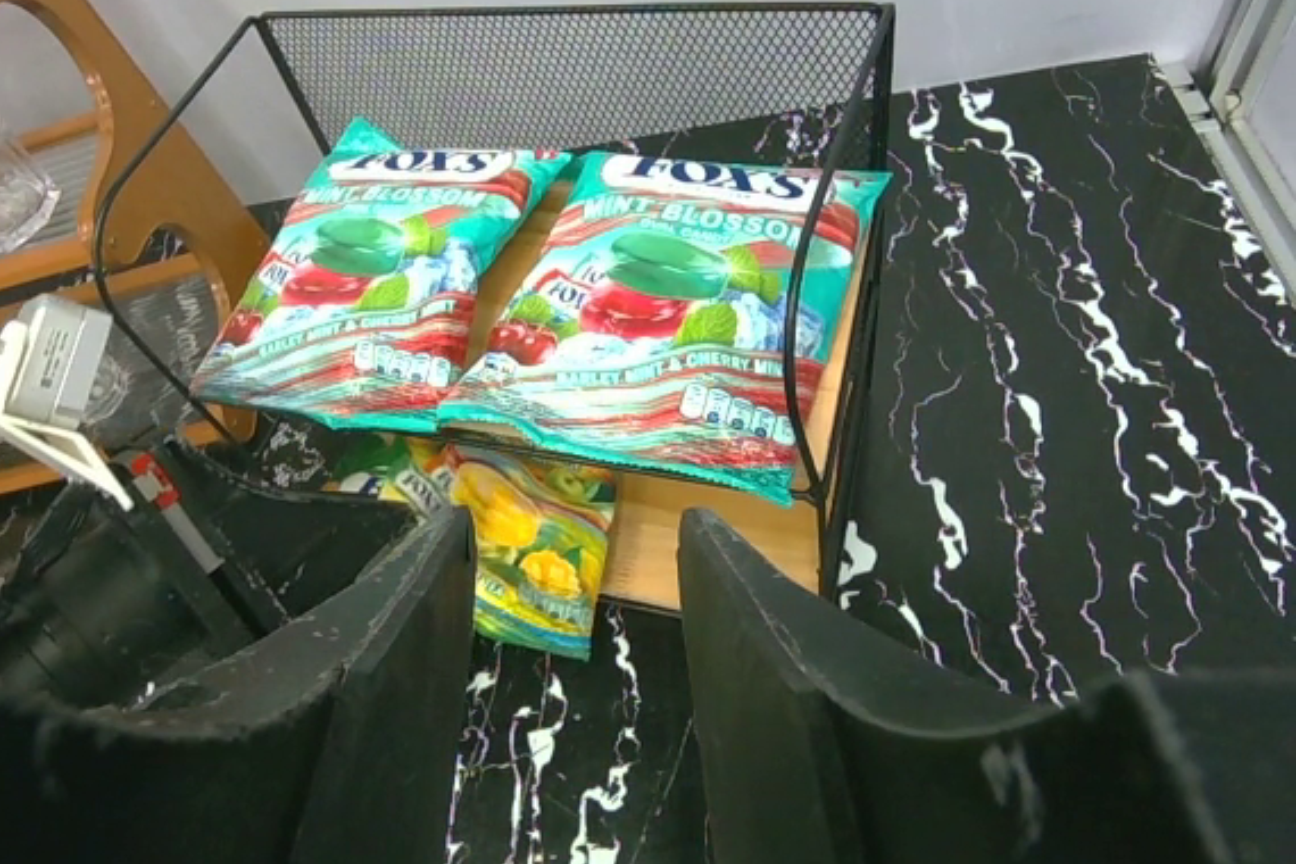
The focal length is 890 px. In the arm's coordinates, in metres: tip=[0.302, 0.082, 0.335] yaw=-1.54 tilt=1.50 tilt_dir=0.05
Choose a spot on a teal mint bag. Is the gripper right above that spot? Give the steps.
Teal mint bag: at (349, 326)
Where the gripper would land: (747, 855)
Error right in the picture ≈ -0.120 m
Error up in the picture ≈ 0.168 m
Picture right, in the arm's axes = (cos(yaw), sin(yaw)) = (cos(-1.54), sin(-1.54)) = (0.031, -1.000)
Picture up, in the arm's axes = (-sin(yaw), cos(yaw)) = (1.000, 0.031)
Move = error right × picture right + error up × picture up = -0.120 × (0.031, -1.000) + 0.168 × (1.000, 0.031) = (0.164, 0.125) m
Target = tip + move = (0.302, 0.082) + (0.164, 0.125) = (0.466, 0.207) m
Distance to move = √(0.164² + 0.125²) = 0.206 m
Lined up (within 0.02 m)? 0.206 ≥ 0.02, so no
